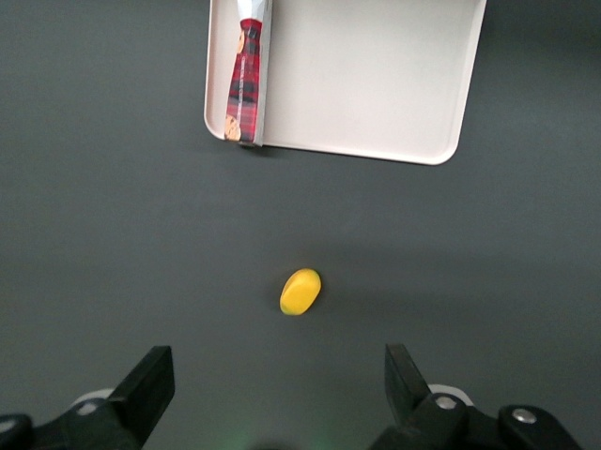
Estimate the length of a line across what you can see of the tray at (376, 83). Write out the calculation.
Real size ≈ 37.3 cm
Edge pixels: (207, 69), (469, 83)
Size in the image = √((469 − 207)² + (83 − 69)²) = 262 px
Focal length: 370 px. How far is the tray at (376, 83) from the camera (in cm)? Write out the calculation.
Distance = focal length × real size ÷ size in the image = 370 × 37.3 ÷ 262 = 52.7 cm
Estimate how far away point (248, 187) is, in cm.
55.5
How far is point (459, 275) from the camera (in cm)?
57.8
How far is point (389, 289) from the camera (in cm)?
58.6
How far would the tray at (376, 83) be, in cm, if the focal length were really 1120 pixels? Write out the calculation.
Distance = focal length × real size ÷ size in the image = 1120 × 37.3 ÷ 262 = 159.5 cm
